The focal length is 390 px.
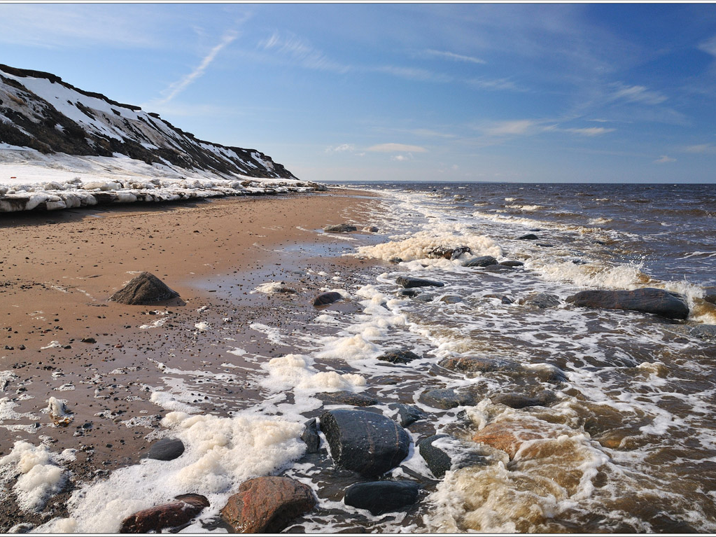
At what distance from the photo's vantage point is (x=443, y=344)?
210 inches

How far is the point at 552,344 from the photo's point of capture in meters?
5.48

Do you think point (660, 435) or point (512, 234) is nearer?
point (660, 435)

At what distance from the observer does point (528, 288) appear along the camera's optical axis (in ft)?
27.8

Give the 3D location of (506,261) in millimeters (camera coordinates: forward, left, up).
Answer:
(10690, -4073, 193)

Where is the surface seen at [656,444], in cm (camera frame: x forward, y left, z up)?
(332, -256, -152)

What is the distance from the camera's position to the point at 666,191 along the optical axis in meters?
66.7

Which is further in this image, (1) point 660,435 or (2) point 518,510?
(1) point 660,435

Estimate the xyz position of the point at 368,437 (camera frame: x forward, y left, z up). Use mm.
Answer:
(3188, -87, -1376)

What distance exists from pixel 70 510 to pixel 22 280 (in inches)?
216

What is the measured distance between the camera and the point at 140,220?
13.2 metres

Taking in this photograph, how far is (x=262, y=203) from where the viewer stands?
2303 centimetres

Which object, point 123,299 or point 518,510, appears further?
point 123,299

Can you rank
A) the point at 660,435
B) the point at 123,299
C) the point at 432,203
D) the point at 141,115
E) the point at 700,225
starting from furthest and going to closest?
1. the point at 141,115
2. the point at 432,203
3. the point at 700,225
4. the point at 123,299
5. the point at 660,435

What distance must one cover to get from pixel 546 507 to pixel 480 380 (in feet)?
5.76

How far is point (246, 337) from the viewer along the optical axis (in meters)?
5.23

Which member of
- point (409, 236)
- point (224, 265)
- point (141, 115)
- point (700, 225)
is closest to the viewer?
point (224, 265)

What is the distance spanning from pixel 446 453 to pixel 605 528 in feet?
3.63

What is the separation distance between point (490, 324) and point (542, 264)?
17.3ft

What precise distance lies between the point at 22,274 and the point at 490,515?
783 centimetres

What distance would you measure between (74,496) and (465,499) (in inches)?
102

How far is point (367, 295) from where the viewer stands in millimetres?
7373

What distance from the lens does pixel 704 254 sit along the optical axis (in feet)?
40.3
